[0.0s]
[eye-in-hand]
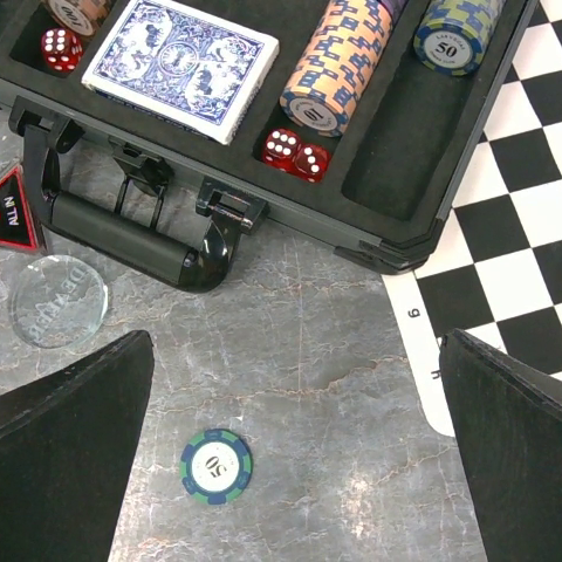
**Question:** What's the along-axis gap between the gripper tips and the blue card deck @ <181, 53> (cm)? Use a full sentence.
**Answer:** For the fingertips to be even with the blue card deck @ <181, 53>, the arm must advance 19.0 centimeters.

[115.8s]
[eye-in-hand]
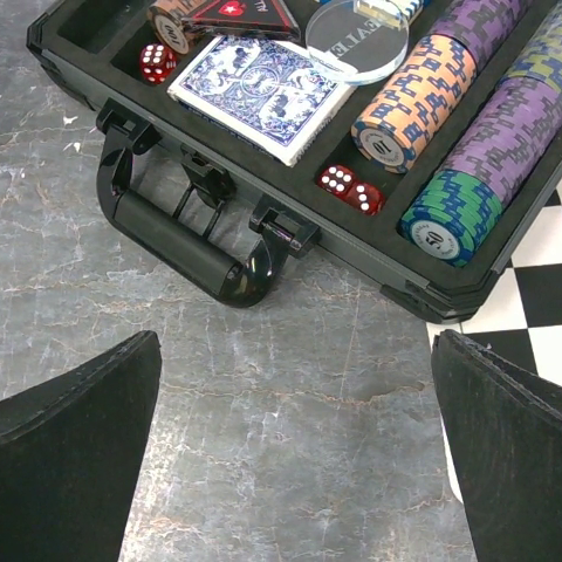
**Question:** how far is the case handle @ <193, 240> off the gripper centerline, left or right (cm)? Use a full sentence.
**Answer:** Relative to the jaws, the side-to-side position of the case handle @ <193, 240> is 6.1 centimeters left.

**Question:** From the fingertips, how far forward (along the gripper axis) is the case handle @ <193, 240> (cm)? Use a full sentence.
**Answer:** The gripper's remaining advance to be level with the case handle @ <193, 240> is 12.5 centimeters.

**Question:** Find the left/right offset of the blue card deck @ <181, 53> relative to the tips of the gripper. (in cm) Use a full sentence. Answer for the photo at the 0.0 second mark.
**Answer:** The left-right offset of the blue card deck @ <181, 53> with respect to the end effector is 6.4 centimeters left.

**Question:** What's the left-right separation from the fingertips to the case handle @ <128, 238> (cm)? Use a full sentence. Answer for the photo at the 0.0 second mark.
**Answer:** The horizontal offset in the image from the tool tip to the case handle @ <128, 238> is 9.7 centimeters left.

